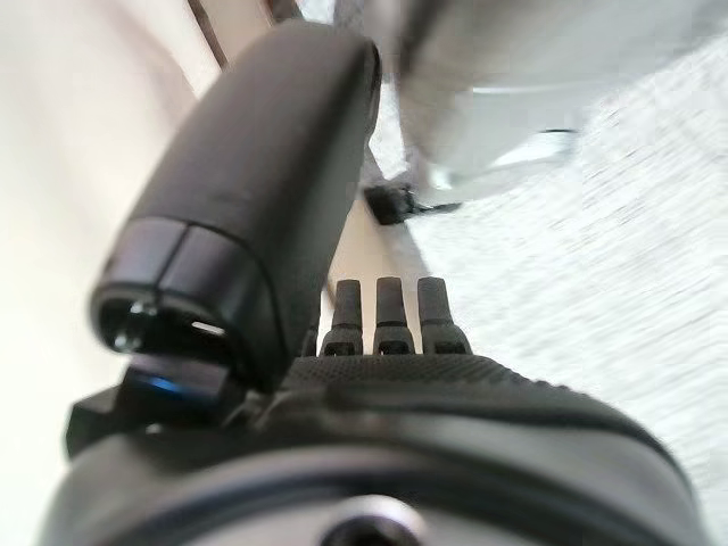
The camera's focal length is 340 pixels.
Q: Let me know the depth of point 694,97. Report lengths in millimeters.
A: 509 mm
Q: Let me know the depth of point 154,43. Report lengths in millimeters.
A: 382 mm
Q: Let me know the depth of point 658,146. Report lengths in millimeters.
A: 527 mm
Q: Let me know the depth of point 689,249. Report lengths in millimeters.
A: 538 mm
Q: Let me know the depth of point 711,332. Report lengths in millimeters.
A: 548 mm
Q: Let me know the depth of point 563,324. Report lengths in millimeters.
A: 589 mm
